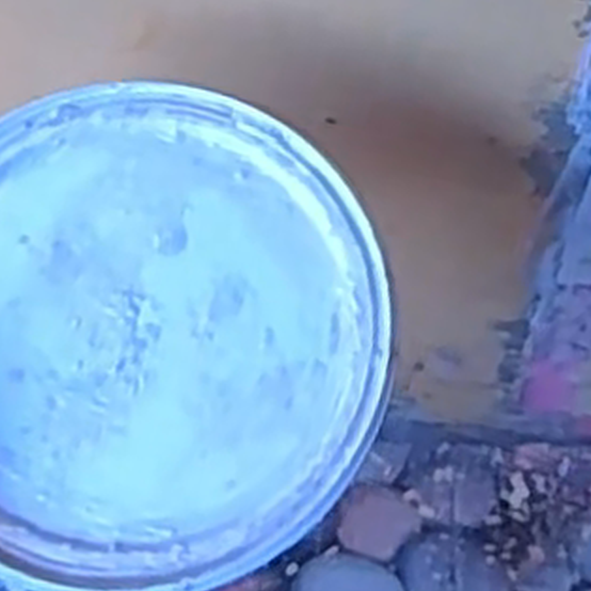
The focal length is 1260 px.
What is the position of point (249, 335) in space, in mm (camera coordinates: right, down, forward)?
(-16, 14, 446)

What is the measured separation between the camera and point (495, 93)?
0.564 metres

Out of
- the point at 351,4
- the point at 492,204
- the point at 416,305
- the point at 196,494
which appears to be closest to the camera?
the point at 196,494

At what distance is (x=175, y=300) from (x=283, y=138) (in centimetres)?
7.1

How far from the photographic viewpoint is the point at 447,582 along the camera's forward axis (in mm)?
971

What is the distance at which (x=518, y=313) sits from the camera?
0.766 metres

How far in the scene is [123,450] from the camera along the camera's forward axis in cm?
43.8

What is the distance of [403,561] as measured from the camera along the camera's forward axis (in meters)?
0.977

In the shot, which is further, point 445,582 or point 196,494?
point 445,582

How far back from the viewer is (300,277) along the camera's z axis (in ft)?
1.478

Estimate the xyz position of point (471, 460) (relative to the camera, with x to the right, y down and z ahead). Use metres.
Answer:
(0.140, 0.131, 1.007)

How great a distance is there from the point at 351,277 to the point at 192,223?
0.201ft

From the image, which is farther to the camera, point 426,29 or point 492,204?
point 492,204

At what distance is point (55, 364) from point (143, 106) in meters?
0.100

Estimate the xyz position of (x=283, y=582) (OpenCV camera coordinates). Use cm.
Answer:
(-0.9, 21.9, 97.5)

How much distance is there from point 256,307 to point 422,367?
1.403ft

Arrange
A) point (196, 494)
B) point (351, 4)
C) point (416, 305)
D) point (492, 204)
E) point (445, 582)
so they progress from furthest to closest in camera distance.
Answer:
point (445, 582)
point (416, 305)
point (492, 204)
point (351, 4)
point (196, 494)

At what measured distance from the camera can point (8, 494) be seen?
43.4cm

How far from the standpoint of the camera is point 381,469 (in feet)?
3.305

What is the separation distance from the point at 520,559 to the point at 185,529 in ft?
1.964

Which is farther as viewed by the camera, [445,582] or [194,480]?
[445,582]

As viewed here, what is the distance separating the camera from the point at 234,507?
16.87 inches
